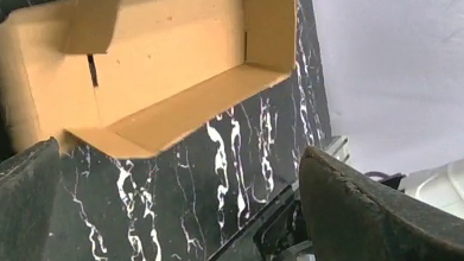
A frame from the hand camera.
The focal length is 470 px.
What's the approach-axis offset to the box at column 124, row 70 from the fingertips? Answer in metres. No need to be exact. Close to 0.13 metres.
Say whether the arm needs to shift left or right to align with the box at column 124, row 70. It's left for the box at column 124, row 70.
